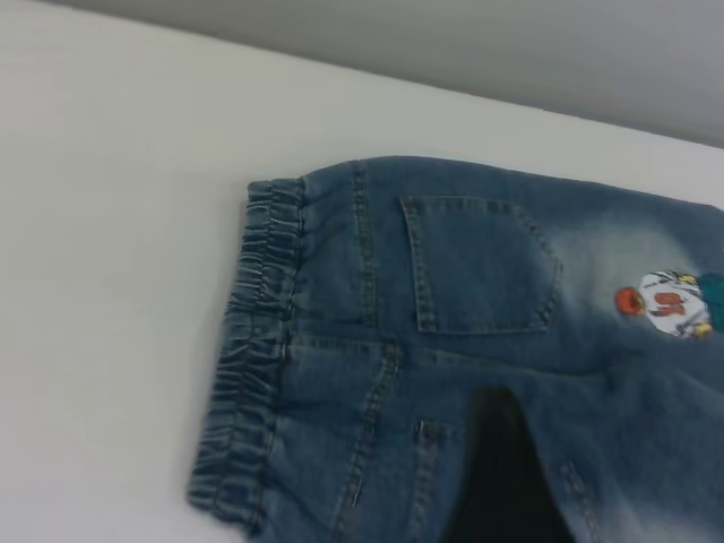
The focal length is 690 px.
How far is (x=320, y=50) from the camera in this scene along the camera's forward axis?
2.211 ft

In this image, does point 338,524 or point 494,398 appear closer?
point 494,398

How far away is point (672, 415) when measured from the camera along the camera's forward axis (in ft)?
1.68

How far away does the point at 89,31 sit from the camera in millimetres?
592

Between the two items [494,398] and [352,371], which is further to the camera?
[352,371]

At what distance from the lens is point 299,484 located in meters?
0.43

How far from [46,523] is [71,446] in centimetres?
4.5

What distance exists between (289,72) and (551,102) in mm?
280

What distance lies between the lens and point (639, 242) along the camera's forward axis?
2.039 ft

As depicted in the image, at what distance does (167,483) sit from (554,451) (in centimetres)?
26.1

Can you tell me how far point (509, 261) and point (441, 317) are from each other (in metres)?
0.09

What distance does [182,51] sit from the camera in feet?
2.00

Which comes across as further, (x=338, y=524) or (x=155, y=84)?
(x=155, y=84)

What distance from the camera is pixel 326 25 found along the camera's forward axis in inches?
25.59

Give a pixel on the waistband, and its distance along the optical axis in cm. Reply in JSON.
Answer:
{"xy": [255, 339], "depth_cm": 46.0}

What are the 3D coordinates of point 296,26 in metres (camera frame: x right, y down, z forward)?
(-0.068, -0.238, 0.652)

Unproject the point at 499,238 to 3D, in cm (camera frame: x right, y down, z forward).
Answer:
(10.9, -3.6, 58.3)

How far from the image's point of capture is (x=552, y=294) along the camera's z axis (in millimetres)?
569
